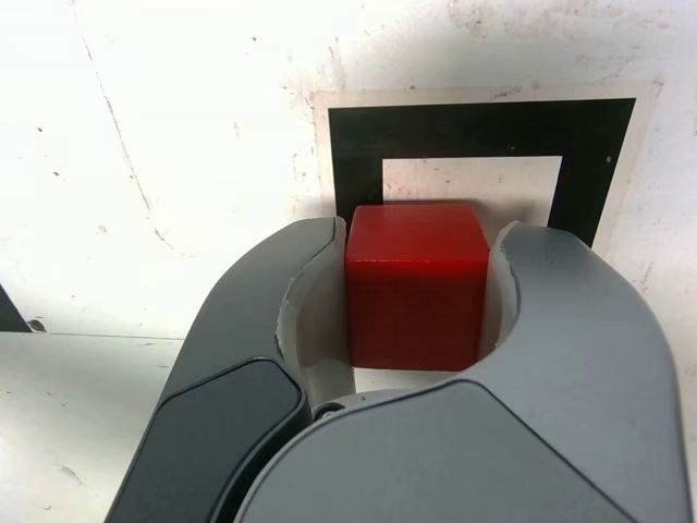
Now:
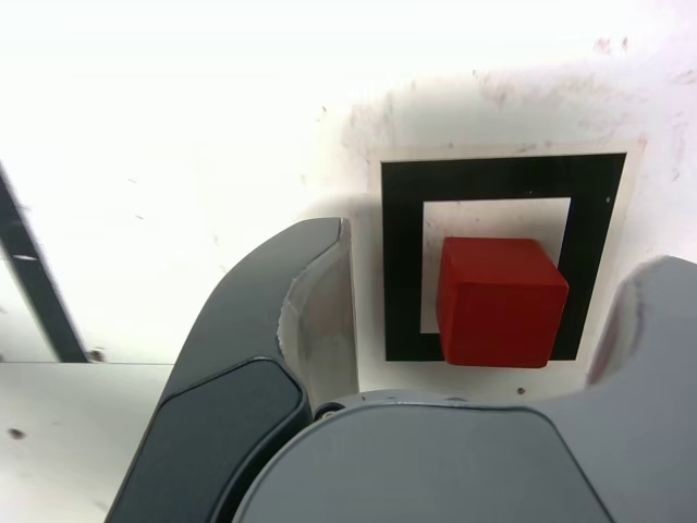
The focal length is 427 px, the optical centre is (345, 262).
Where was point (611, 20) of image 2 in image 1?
out of view
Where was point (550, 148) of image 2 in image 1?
[538, 92]
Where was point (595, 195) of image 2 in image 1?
[592, 153]
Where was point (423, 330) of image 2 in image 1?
hidden
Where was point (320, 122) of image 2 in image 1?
[251, 57]
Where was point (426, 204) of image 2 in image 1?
[385, 161]
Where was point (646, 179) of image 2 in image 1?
[658, 133]
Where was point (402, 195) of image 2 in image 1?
[356, 151]
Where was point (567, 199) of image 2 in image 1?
[558, 158]
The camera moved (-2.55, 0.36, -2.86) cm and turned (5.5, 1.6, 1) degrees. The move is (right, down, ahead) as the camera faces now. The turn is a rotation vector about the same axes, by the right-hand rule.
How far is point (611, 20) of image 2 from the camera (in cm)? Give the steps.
Same point in image 1: out of view, so can't triangulate
Depth by eye ~ 14.7 cm
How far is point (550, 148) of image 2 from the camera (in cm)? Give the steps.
Same point in image 1: (538, 92)
Lens distortion: small
Without the rotation = (538, 92) rotated by (-5.5, -1.6, -1) degrees = (515, 137)
Disparity in x = 515 - 550 = -35 px
Pixels from centre = 515 - 345 = 170 px
Depth = (focal length * move right - pixels from centre * move ahead) / disparity = (427 * (-2.55) - 170 * (-2.86)) / (-35) = (-1088.85 - (-486.2)) / (-35) = -602.65 / (-35) = 17.2 cm
